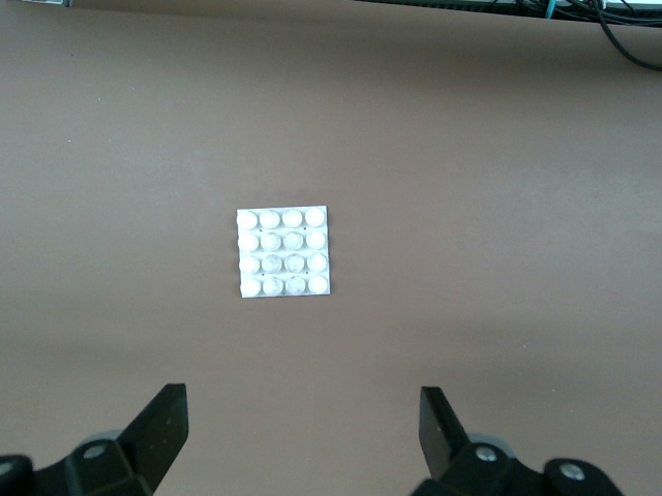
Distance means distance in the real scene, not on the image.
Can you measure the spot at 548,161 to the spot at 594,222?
111 millimeters
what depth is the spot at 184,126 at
576 millimeters
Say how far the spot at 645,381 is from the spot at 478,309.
269 millimeters
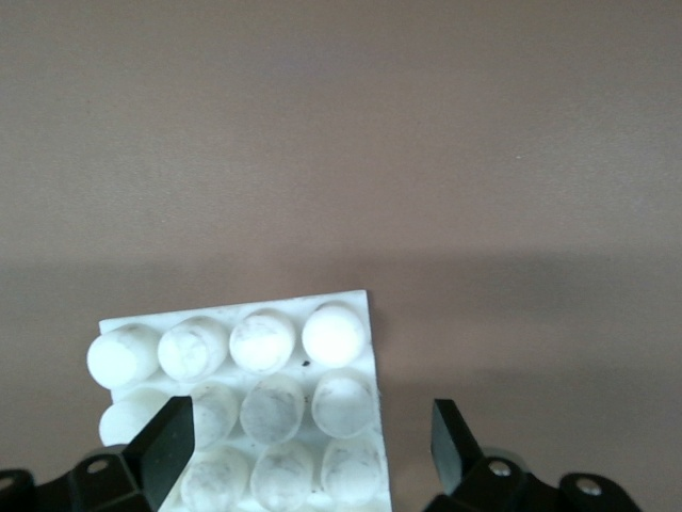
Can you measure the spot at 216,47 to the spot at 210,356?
141 millimeters
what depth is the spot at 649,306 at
192 millimeters
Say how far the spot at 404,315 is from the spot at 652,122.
144 millimeters
